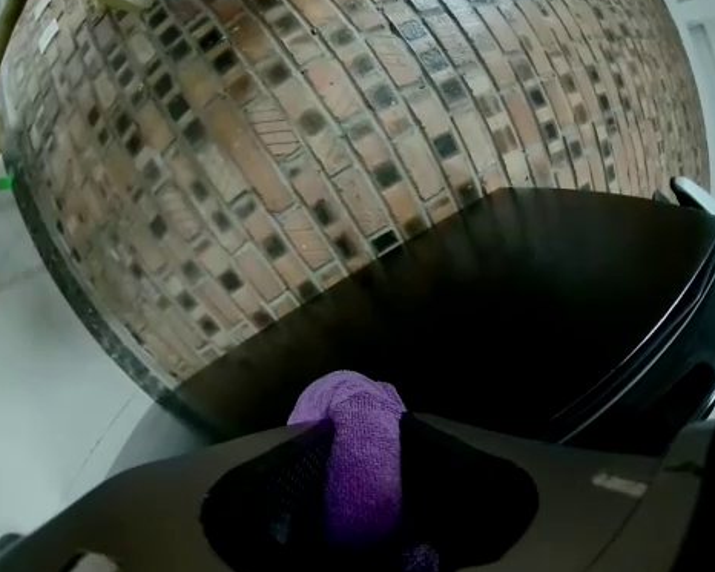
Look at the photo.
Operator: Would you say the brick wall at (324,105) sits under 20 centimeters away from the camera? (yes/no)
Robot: no
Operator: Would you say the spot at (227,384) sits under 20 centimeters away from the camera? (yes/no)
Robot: no
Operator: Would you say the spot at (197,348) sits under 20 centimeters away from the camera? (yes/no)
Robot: no
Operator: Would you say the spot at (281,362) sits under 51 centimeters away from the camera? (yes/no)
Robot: yes
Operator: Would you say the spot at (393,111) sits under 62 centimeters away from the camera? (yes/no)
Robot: yes
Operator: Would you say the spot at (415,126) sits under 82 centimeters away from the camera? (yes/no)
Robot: yes
